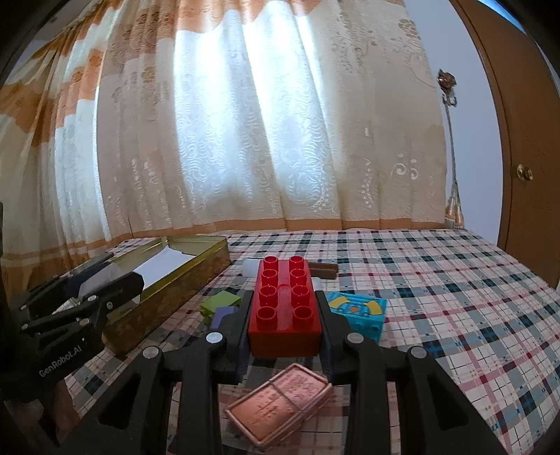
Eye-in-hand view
The camera depth at the plaid cloth at (455,298) is twenty-one centimetres.
A string stretched from the spot at (259,194) to the plaid cloth at (455,298) would measure forty-nine centimetres.
Seen from the camera, the red studded brick at (285,308) lies at a depth of ten centimetres.
Looking at the blue printed brick at (361,312) and the pink embossed slab at (280,403), the camera sits closer to the pink embossed slab.
The spot at (238,200) appears at a camera distance of fifty-eight centimetres.
The segment joining the blue printed brick at (361,312) and the spot at (406,330) has a length of six centimetres.
